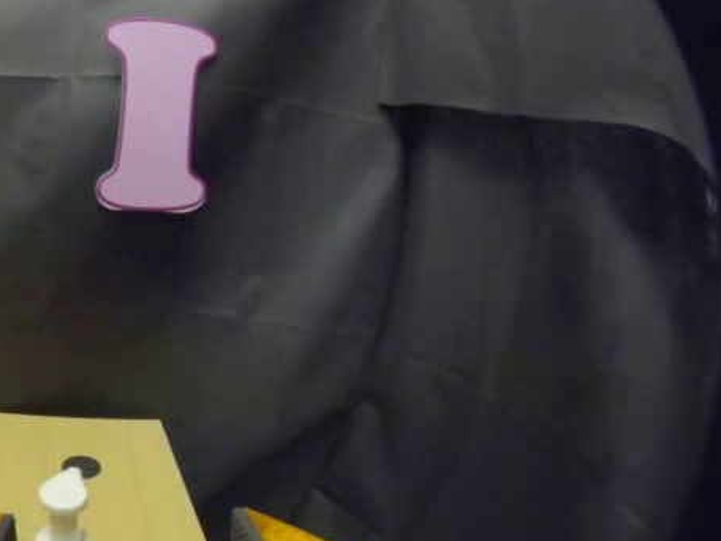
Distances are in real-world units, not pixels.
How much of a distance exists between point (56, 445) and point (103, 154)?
48.6 cm

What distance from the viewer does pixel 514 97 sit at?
0.697 m

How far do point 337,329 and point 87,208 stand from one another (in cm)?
48.1

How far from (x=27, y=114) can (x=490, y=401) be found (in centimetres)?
83.3

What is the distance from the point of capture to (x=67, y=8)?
541 mm

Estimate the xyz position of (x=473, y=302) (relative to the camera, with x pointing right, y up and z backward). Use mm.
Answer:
(189, -55, -795)

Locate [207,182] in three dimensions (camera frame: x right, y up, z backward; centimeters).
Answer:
(-21.6, 14.7, -68.7)

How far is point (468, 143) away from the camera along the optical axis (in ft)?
2.655

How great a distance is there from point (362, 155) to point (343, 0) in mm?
341

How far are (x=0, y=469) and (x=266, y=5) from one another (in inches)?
34.93

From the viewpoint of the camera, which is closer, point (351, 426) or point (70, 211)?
point (70, 211)

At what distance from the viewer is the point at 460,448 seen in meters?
0.769

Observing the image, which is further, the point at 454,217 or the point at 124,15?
the point at 454,217

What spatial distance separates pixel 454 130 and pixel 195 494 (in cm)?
87.0

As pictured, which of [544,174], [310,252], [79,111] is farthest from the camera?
[310,252]

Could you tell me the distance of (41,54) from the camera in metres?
0.530

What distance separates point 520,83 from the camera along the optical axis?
684mm

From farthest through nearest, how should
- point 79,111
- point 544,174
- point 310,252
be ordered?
point 310,252 > point 544,174 > point 79,111

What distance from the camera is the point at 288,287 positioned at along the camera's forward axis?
811mm

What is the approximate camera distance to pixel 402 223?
2.969 ft

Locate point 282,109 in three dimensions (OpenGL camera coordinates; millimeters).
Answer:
(-107, 290, -756)

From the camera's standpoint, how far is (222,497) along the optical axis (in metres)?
0.832

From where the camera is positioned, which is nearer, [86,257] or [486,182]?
[86,257]
